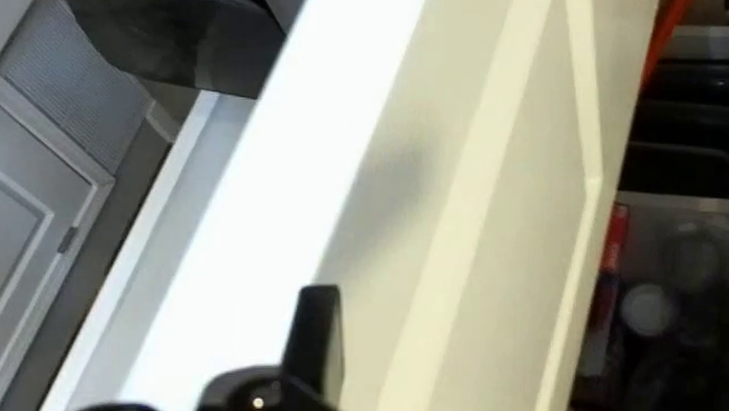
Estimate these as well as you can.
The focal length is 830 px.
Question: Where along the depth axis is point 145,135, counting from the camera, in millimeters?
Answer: 2814 mm

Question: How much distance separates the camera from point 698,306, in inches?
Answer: 41.8 in

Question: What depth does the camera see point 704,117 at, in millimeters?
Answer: 1155 mm

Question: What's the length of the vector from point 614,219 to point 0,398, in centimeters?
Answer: 201.2 cm

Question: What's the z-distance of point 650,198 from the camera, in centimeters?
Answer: 101.0 cm

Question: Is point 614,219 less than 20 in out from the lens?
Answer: No

